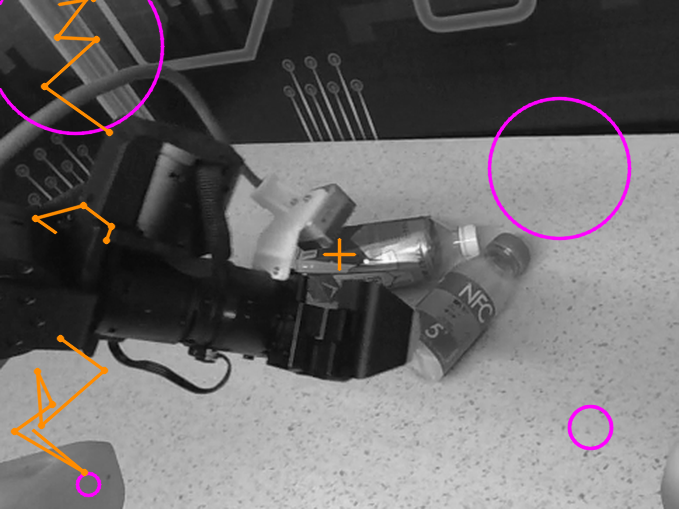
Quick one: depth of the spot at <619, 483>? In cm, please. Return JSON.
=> {"answer_cm": 36.8}
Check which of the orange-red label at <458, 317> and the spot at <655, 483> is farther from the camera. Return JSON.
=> {"answer": "orange-red label at <458, 317>"}
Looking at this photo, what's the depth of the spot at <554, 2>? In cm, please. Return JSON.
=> {"answer_cm": 54.1}
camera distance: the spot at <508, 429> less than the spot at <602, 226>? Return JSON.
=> {"answer": true}
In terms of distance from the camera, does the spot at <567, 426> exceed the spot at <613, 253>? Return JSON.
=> {"answer": false}
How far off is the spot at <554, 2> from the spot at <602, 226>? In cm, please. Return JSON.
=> {"answer_cm": 23.2}
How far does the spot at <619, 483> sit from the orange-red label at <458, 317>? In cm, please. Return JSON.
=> {"answer_cm": 17.0}
